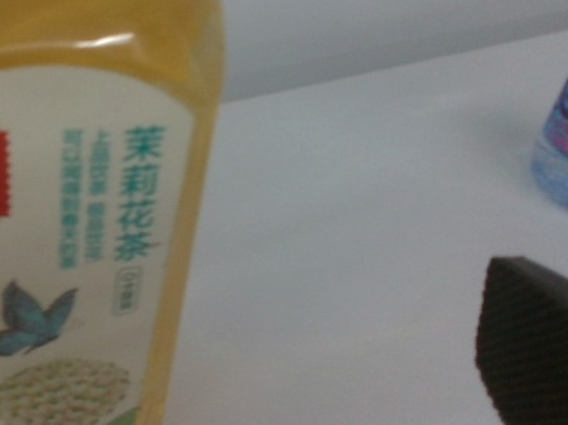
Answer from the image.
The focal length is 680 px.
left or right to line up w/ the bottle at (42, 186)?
Left.

